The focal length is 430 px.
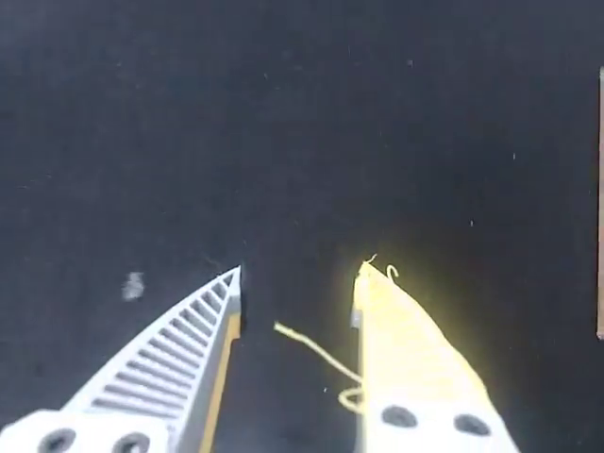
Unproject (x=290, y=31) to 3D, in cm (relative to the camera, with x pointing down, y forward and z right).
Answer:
(-10.2, 23.2, 0.0)

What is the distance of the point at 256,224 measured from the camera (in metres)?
0.206

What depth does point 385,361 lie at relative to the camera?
0.091 meters

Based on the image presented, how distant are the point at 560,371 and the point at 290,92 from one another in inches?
7.41

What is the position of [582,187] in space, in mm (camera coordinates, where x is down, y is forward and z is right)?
(-17, 225, 153)

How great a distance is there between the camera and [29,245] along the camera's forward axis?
19.8cm

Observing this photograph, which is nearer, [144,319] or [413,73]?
[144,319]

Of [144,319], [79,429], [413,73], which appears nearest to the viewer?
[79,429]

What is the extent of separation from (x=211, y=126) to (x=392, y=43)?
109 mm

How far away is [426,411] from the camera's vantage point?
76mm

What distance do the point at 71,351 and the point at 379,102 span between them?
190 mm

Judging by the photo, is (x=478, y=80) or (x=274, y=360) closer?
(x=274, y=360)

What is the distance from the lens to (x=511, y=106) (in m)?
0.232

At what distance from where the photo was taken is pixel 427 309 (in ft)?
0.670

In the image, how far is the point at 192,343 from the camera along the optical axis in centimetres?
9.6

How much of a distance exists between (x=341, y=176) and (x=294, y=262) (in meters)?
0.050

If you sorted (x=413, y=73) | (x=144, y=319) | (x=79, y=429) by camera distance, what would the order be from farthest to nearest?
(x=413, y=73) > (x=144, y=319) > (x=79, y=429)

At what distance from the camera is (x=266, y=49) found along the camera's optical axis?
0.228 metres

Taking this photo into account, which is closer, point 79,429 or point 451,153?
point 79,429

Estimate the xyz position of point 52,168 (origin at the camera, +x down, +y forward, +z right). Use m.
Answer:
(-0.025, 0.207, -0.114)

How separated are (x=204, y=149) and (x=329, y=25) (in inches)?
3.87

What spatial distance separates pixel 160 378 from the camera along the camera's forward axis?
0.086 metres

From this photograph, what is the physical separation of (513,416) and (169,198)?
0.619 ft
